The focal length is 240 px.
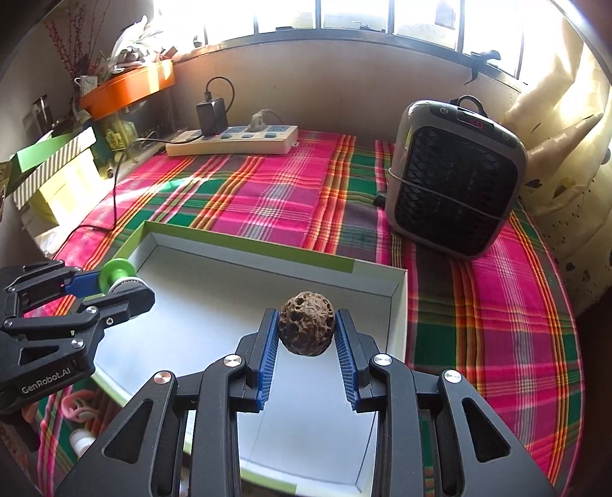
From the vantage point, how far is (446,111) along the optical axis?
12.6 cm

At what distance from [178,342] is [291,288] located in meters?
0.10

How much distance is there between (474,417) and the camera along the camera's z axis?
47mm

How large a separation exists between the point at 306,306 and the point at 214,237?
0.370 ft

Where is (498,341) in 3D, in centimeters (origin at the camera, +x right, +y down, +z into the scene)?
(16.9, 7.3, 14.3)

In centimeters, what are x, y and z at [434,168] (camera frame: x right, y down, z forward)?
(10.2, -6.9, 15.4)

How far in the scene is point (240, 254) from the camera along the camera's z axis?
7.43 inches

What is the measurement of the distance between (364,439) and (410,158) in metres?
0.20

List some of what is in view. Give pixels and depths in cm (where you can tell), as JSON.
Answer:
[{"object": "spool", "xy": [116, 275], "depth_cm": 12.7}, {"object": "brown pitted walnut", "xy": [306, 328], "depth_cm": 10.3}, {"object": "grey space heater", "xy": [454, 183], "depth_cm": 15.1}, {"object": "small white bottle", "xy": [82, 439]}]

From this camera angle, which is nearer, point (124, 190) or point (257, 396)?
point (257, 396)

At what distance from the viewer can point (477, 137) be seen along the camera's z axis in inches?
4.72

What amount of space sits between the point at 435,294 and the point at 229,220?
0.22 metres

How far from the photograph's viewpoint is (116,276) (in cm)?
12.7

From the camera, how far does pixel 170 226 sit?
0.19m

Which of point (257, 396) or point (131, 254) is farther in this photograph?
point (131, 254)

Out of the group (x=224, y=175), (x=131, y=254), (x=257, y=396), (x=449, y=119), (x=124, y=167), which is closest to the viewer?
(x=257, y=396)

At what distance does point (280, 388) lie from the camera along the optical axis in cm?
13.5

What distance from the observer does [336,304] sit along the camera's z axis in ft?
0.57
